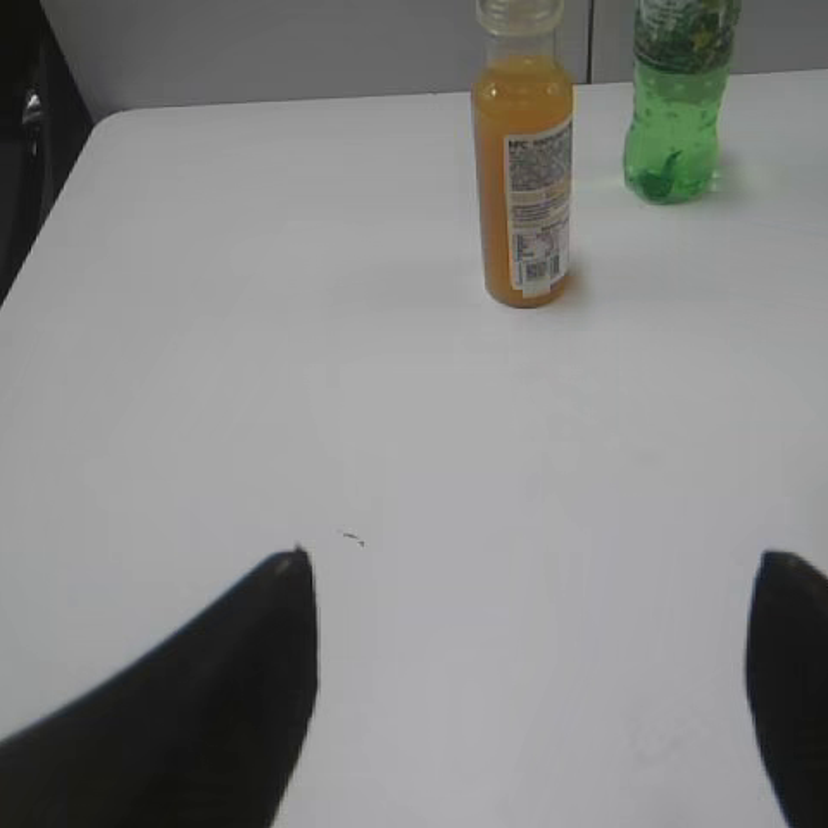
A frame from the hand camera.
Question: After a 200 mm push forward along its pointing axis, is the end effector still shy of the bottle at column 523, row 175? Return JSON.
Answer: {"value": true}

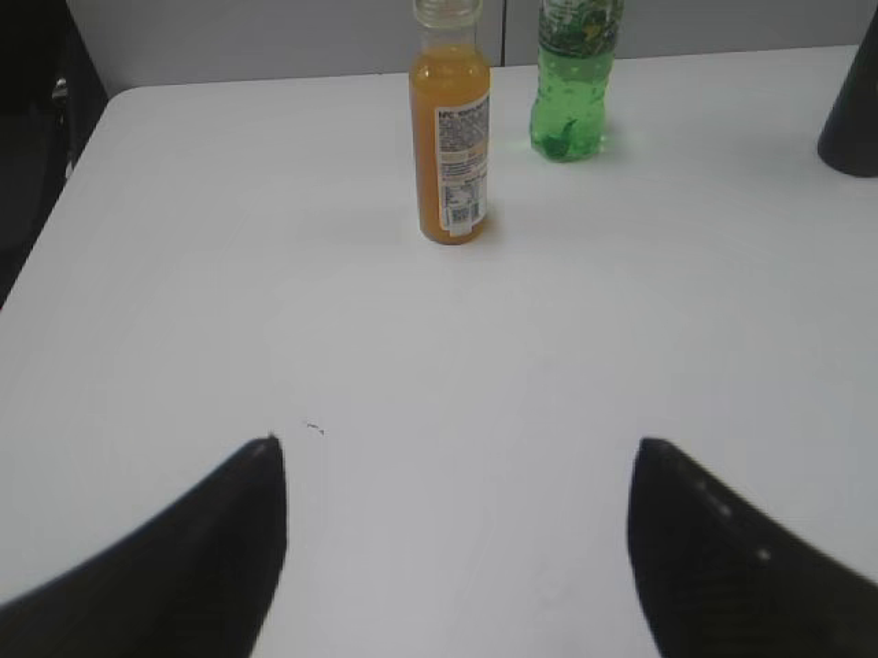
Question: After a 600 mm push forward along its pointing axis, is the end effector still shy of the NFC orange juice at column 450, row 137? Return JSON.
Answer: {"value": false}

